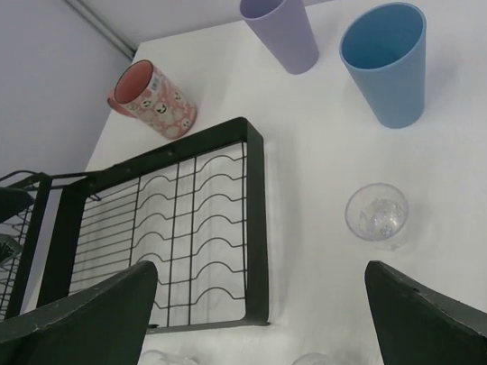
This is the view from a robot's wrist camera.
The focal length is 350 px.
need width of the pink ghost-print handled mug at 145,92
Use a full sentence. The pink ghost-print handled mug at 145,92 is approximately 3.2 in in width.
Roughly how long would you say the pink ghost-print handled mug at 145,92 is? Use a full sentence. Tip to tip, the pink ghost-print handled mug at 145,92 measures about 5.6 in.
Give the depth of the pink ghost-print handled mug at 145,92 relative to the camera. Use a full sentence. From the look of it, the pink ghost-print handled mug at 145,92 is 22.0 in from the camera.
